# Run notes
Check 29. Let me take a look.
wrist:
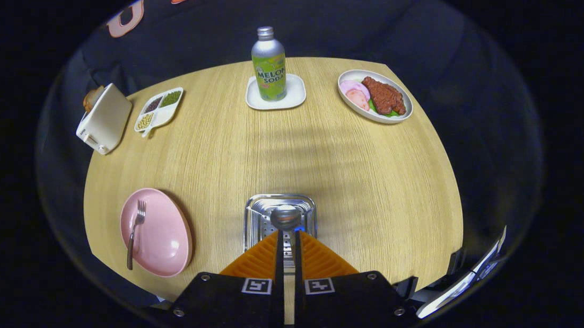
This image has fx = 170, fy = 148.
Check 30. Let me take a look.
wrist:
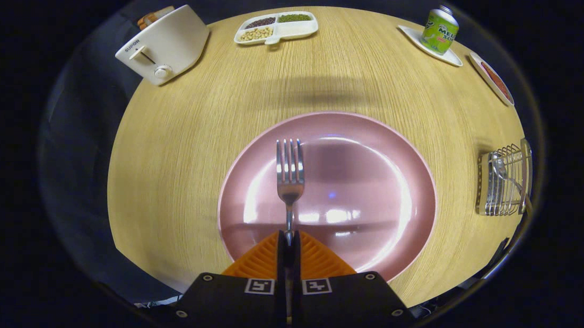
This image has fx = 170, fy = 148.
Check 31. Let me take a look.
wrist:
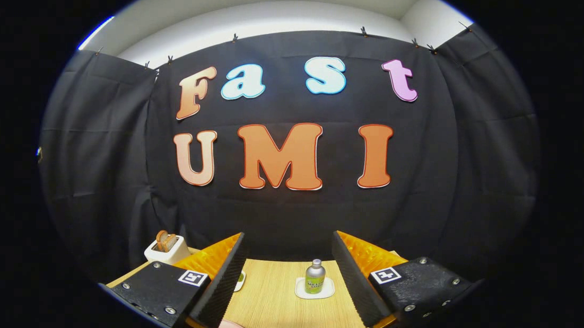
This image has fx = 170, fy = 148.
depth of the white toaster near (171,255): 41.3 cm
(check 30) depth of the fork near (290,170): 15.8 cm
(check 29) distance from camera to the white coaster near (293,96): 37.3 cm
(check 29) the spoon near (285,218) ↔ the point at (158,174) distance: 29.3 cm
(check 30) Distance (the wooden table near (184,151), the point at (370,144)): 23.2 cm
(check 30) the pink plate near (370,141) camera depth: 15.8 cm
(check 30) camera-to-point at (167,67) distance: 20.5 cm
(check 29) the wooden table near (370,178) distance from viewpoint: 29.1 cm
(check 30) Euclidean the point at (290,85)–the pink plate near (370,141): 13.1 cm
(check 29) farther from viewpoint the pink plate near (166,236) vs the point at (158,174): The point at (158,174)
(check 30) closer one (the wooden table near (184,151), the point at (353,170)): The point at (353,170)
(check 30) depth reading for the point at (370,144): 16.0 cm
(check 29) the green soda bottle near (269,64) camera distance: 26.2 cm
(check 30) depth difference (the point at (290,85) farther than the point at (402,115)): 3.3 cm
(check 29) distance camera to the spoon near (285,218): 25.1 cm
